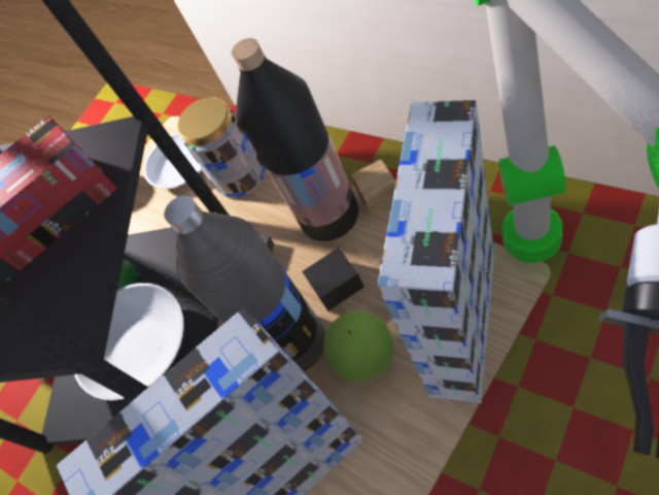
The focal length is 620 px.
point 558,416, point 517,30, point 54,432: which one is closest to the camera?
point 517,30

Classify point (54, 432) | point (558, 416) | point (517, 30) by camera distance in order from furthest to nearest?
point (54, 432), point (558, 416), point (517, 30)

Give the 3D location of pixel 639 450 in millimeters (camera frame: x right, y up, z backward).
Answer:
(211, -138, -425)

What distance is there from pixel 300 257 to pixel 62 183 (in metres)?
0.338

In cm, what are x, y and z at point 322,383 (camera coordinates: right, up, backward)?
(-0.8, -16.5, -75.7)

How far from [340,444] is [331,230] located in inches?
11.39

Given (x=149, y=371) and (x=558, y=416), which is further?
(x=149, y=371)

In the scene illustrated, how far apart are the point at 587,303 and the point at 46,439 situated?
0.697m

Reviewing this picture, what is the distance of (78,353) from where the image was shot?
534 millimetres

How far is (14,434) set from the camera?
0.755 m

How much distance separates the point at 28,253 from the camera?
64.5 centimetres

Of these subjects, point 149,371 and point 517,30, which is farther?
point 149,371

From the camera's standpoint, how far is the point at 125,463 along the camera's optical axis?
0.462 meters

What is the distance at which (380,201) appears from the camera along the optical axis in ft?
2.755

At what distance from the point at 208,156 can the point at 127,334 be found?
26.9cm

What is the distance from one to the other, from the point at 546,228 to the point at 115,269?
482 mm

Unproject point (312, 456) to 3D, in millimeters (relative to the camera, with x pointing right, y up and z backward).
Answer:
(-18, -216, -643)

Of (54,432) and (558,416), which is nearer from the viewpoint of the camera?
(558,416)

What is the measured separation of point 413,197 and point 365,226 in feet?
1.147

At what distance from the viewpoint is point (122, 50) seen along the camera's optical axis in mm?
2347

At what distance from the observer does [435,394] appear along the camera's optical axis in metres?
0.697

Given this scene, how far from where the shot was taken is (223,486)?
0.558 m

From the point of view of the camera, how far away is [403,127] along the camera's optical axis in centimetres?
130.8
